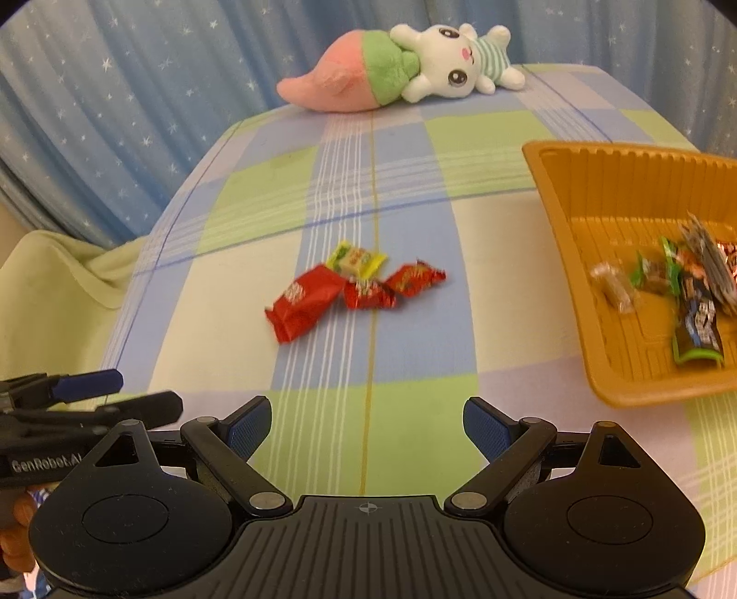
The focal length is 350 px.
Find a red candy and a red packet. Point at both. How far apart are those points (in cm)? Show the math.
Red candy: at (369, 294), depth: about 24.5 cm
Red packet: at (305, 300), depth: about 25.0 cm
Gap across the image: about 4.7 cm
Depth gap = 25.0 - 24.5 = 0.5 cm
Total distance = sqrt(gap across the image^2 + depth gap^2) = sqrt(4.7^2 + 0.5^2) = 4.7 cm
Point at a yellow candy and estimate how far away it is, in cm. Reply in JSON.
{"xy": [349, 261], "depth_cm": 28.1}
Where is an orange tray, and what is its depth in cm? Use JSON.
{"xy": [610, 198], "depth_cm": 23.0}
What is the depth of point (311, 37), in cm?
54.0
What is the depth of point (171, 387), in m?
0.278
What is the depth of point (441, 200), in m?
0.309
